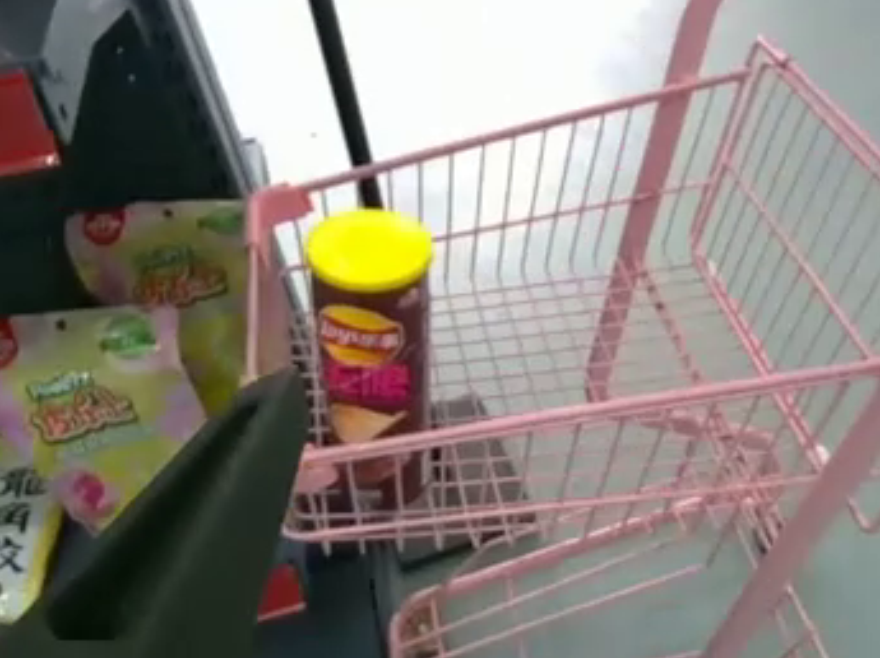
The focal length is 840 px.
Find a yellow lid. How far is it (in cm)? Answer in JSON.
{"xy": [368, 243], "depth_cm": 46.7}
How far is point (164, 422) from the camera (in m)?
0.639
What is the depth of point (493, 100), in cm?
222.6
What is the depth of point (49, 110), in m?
0.383
